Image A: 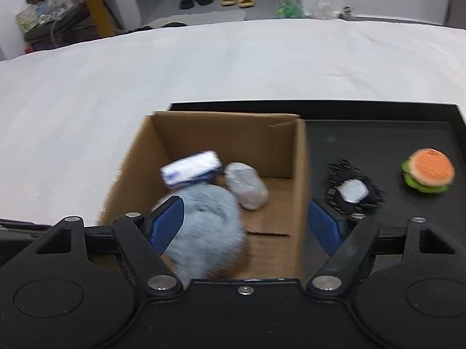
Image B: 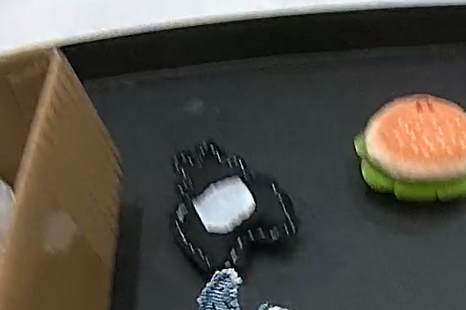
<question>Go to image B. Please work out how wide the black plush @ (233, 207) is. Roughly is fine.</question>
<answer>5cm</answer>
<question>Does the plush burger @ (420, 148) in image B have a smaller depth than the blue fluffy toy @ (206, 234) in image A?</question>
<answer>No</answer>
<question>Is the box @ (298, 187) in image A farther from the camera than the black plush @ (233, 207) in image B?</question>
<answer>No</answer>
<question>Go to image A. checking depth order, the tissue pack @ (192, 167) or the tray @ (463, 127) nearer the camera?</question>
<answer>The tissue pack</answer>
